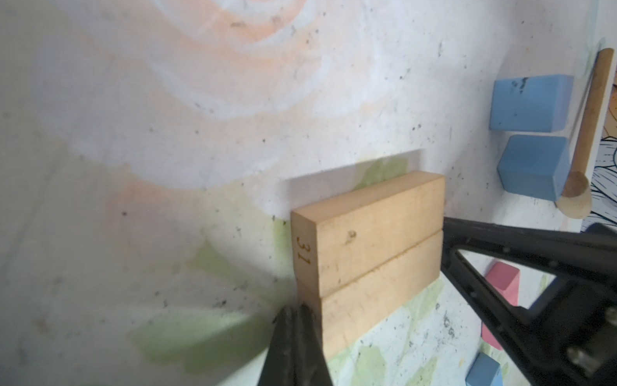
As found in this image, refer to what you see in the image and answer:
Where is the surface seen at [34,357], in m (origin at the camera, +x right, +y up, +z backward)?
(-0.061, -0.034, -0.058)

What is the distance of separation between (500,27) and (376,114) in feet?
0.39

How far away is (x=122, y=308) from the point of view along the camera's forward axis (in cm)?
6.6

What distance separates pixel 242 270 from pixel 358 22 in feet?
0.29

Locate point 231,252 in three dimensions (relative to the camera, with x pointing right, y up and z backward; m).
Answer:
(-0.024, -0.017, -0.081)

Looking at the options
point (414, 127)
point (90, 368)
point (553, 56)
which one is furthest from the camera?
point (553, 56)

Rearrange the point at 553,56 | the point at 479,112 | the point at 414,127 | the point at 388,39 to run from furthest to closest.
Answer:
1. the point at 553,56
2. the point at 479,112
3. the point at 414,127
4. the point at 388,39

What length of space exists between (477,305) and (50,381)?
0.16 m

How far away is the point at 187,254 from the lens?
7.3 cm

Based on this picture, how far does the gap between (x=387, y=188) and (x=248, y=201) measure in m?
0.06

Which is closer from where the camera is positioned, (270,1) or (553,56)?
(270,1)

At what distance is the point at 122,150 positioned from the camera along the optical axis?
0.192 feet

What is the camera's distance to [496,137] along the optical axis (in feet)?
0.60

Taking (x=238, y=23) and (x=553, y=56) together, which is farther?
(x=553, y=56)

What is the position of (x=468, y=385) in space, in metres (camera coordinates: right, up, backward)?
(0.132, -0.148, -0.237)

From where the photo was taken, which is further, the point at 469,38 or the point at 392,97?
the point at 469,38

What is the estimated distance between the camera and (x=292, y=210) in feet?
0.30

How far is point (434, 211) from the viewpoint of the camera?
4.74 inches

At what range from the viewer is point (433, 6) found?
0.377 feet

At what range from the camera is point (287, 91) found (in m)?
0.08

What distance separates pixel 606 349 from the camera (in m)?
0.11

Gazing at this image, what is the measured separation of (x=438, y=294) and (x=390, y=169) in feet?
0.33

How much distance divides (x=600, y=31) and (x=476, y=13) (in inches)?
11.78
